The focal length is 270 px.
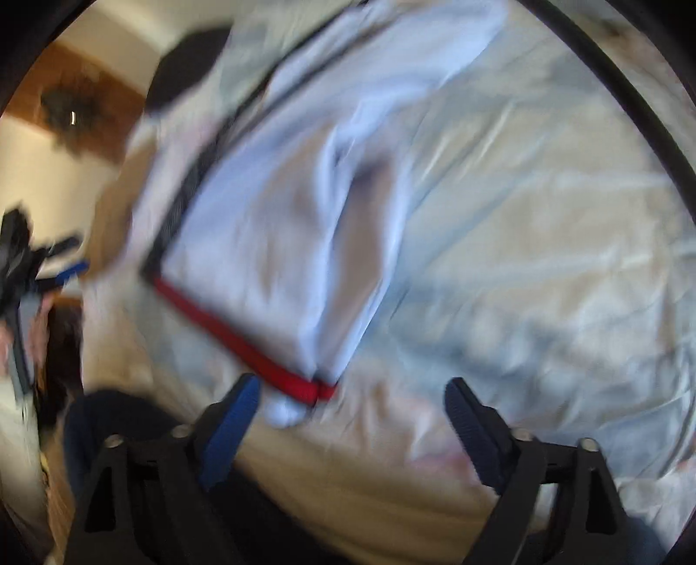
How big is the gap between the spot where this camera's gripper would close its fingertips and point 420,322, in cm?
9.6

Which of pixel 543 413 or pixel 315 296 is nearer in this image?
pixel 543 413

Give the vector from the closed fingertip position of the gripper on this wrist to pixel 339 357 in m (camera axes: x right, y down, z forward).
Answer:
(-0.009, 0.015, 0.098)

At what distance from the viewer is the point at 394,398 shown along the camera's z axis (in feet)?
0.673

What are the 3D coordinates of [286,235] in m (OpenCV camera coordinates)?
(-0.062, -0.063, 0.258)

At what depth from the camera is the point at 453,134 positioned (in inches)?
8.34

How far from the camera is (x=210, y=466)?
0.066 metres

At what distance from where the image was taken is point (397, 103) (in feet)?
0.762

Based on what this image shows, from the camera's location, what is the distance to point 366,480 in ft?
0.666

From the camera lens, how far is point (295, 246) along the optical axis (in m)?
0.253

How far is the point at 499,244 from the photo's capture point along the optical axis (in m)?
0.187

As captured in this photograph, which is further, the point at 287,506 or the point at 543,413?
the point at 287,506

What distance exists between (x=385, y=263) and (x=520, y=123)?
0.207 m

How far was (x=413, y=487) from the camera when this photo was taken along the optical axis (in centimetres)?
18.6

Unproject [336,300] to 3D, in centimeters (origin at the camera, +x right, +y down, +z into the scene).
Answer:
(-1.0, 0.2, 23.6)

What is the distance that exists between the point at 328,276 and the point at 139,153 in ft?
1.829

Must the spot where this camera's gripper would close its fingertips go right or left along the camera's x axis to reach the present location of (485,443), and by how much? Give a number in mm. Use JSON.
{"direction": "right", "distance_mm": 46}

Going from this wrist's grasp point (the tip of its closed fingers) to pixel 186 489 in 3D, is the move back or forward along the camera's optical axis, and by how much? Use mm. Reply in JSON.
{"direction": "back", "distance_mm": 82}

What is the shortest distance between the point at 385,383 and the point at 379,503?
0.402 feet

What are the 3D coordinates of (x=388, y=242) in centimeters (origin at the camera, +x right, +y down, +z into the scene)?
(3.4, -4.7, 22.1)

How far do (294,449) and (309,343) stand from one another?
0.111 meters

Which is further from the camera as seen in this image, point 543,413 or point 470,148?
point 470,148

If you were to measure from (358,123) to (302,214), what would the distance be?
0.118 meters

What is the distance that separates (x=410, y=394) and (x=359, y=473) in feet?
0.299

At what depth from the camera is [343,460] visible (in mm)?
215
